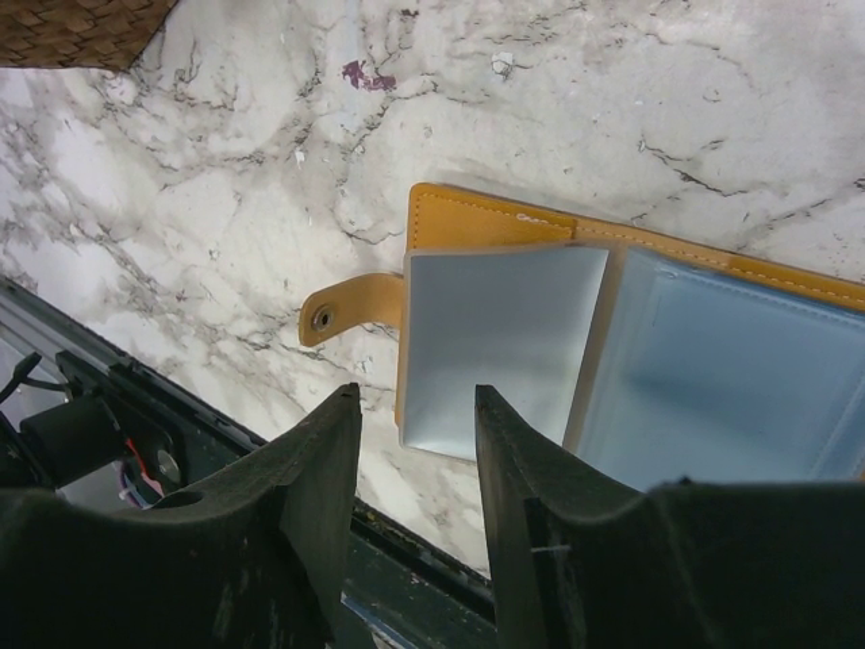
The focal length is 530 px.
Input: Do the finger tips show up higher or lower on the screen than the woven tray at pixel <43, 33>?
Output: Lower.
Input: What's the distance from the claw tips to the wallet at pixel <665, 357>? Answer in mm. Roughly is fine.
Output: 72 millimeters.
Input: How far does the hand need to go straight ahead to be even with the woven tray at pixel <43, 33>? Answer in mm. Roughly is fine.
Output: 146 millimeters.
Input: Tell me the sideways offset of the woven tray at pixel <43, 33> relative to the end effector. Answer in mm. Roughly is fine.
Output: Left by 151 millimeters.
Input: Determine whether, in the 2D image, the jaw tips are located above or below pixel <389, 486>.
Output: Above.
